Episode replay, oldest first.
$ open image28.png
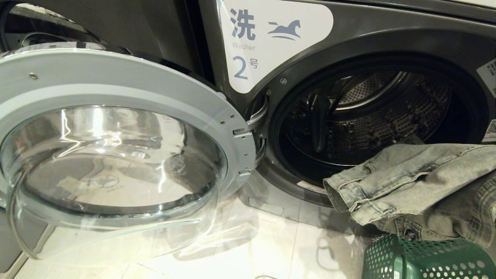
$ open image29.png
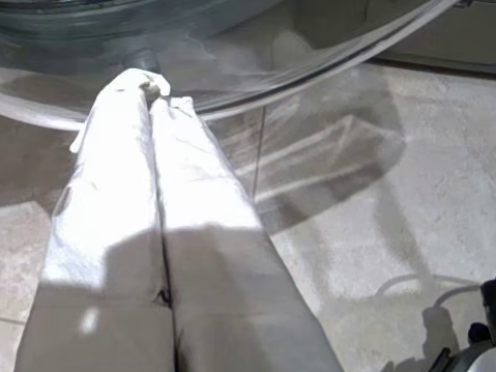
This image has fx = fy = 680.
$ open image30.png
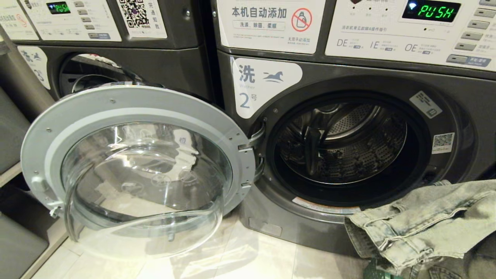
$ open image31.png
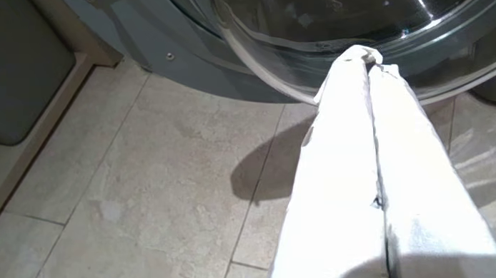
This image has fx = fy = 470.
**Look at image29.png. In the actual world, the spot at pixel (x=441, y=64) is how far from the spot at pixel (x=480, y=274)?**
approximately 25.0 cm

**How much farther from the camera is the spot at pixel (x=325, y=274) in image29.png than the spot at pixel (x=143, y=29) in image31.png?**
36.6 cm

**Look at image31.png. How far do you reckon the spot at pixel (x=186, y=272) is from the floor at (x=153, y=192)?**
approximately 18.5 cm

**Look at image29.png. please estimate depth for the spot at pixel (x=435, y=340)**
approximately 79.3 cm

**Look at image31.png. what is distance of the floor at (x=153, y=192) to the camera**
approximately 98.8 cm

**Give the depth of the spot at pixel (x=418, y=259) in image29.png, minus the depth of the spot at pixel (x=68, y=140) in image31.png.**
-30.4 cm

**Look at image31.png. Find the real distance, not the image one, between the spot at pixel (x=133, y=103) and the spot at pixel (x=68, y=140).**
approximately 16.2 cm

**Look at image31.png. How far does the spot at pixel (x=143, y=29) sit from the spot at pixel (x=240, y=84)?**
approximately 11.6 cm

